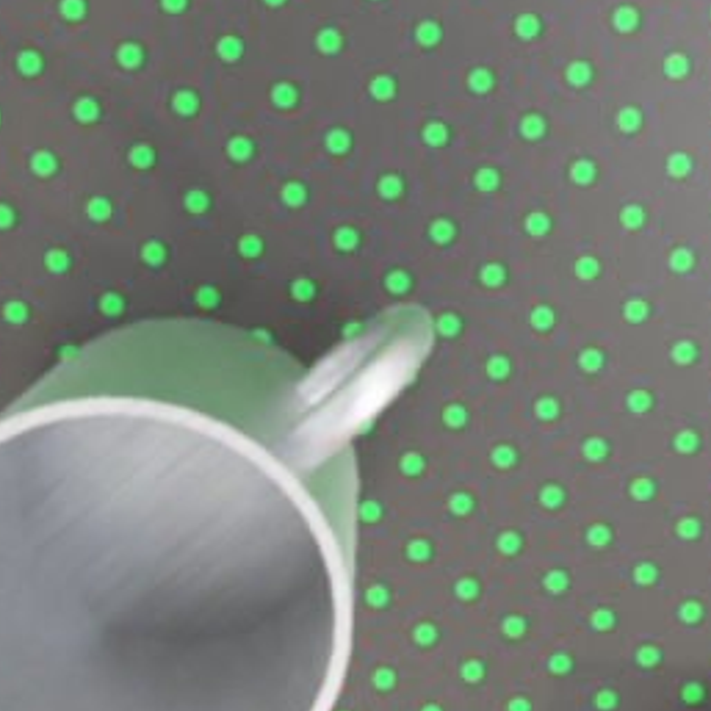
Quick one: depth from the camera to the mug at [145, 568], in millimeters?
The depth is 313 mm.

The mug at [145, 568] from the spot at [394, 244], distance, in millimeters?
I get 106 mm.

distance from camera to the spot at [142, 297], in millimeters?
Roughly 302 mm.

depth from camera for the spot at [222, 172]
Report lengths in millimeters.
About 294 mm.

